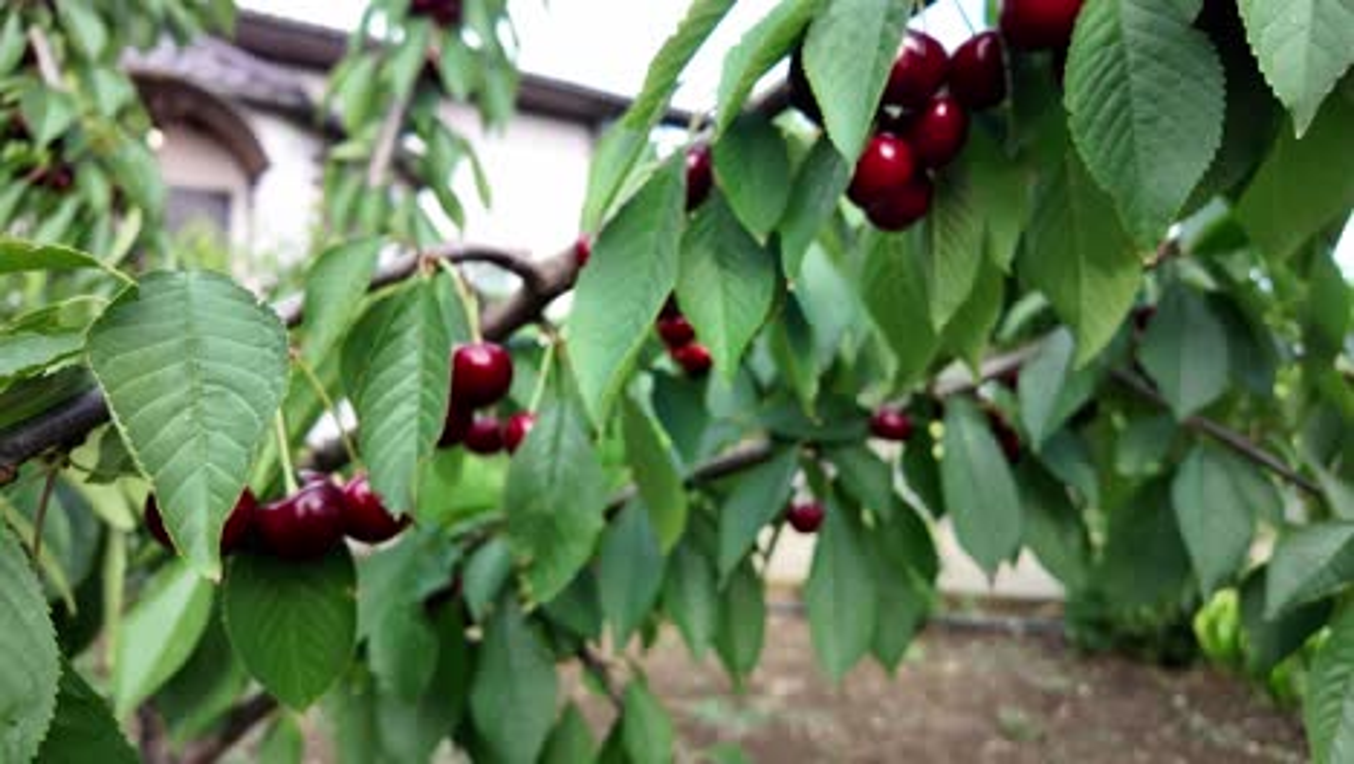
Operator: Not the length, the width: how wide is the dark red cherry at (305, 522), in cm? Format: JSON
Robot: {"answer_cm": 2.4}
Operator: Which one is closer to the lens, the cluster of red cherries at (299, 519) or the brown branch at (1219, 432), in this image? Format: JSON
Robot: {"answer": "cluster of red cherries"}
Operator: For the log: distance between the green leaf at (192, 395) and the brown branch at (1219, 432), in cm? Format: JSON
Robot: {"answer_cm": 54.7}
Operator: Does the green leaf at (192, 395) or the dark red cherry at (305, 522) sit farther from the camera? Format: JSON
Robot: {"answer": "dark red cherry"}
